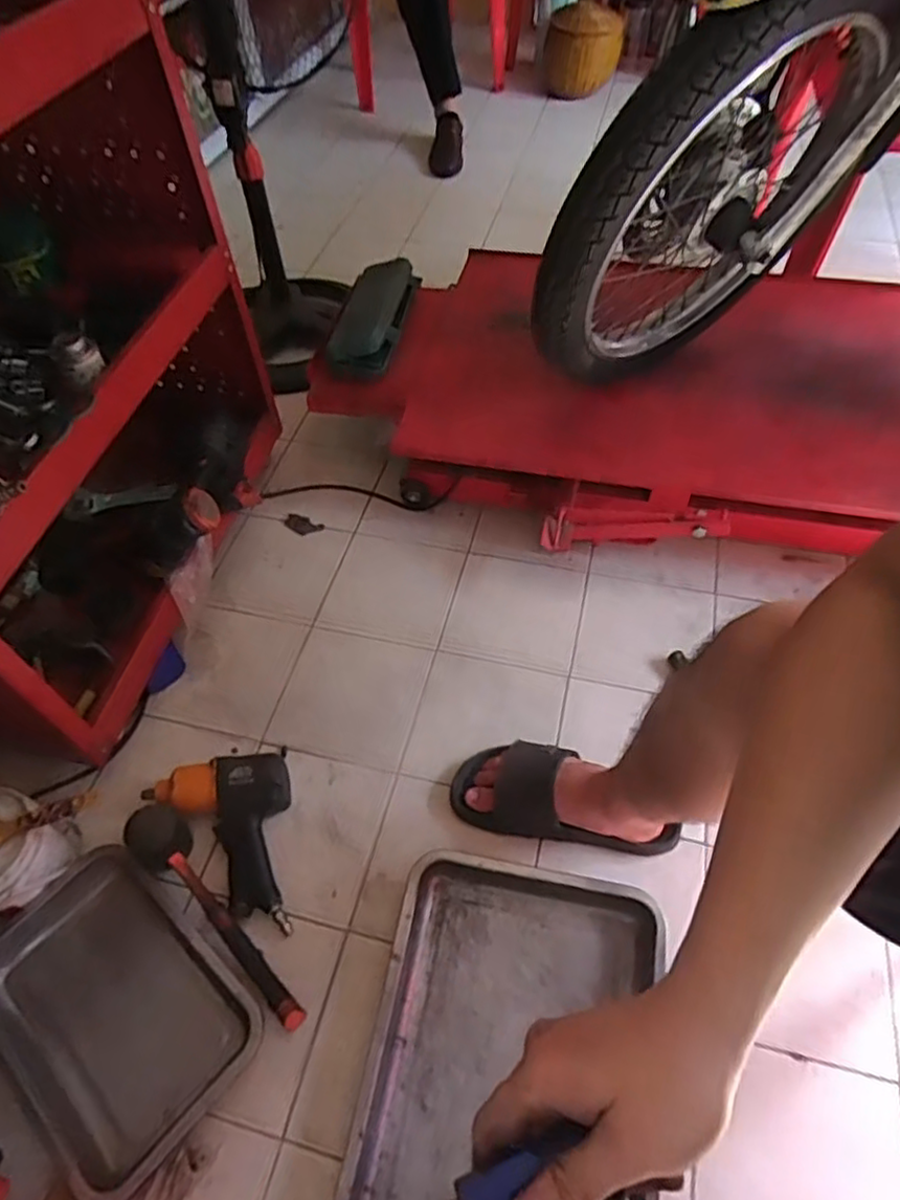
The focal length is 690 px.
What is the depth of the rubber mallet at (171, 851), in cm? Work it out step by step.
Edges: (128, 818), (305, 1019)
Actual span across the line of sight ~ 30.6 cm
Span in the image = sqrt((305 - 128)**2 + (1019 - 818)**2) = 268 px
Depth = focal length * actual span / span in the image = 690 * 30.6 / 268 = 78.8 cm
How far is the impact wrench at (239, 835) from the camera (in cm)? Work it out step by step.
Edges: (284, 748), (284, 935)
Actual span across the line of sight ~ 23.0 cm
Span in the image = 935 - 748 = 187 px
Depth = focal length * actual span / span in the image = 690 * 23.0 / 187 = 84.9 cm
